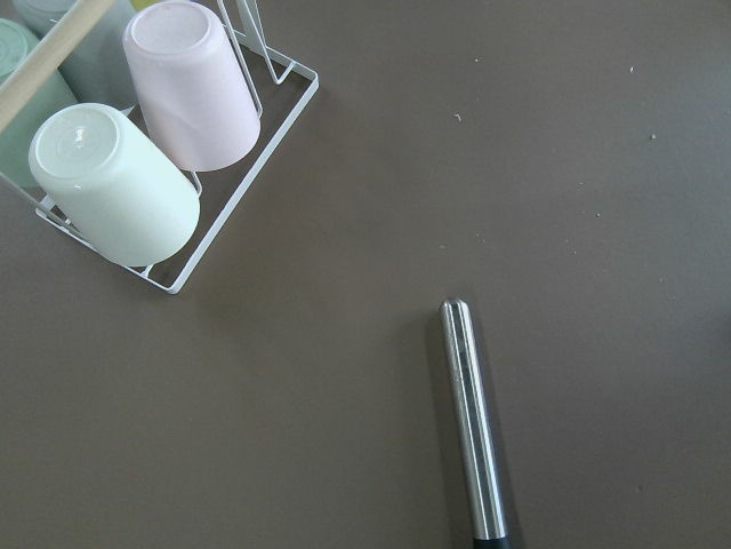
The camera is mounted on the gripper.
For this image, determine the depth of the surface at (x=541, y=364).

0.420 m.

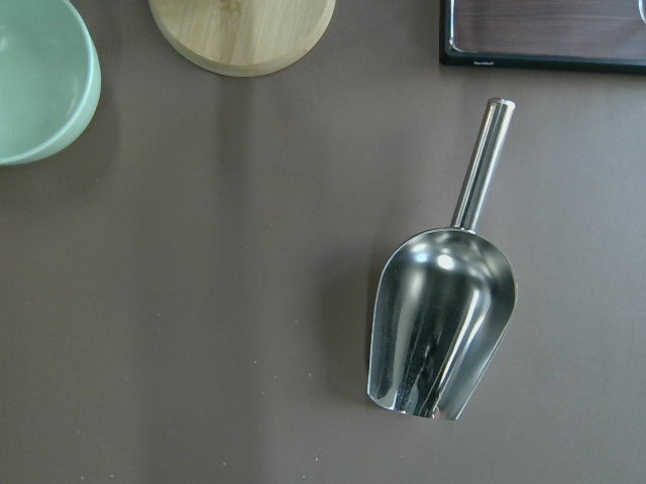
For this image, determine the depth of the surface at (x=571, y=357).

0.370 m.

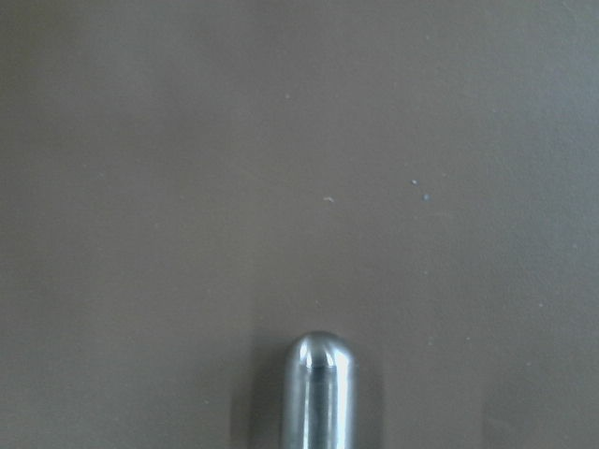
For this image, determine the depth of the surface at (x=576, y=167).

0.159 m.

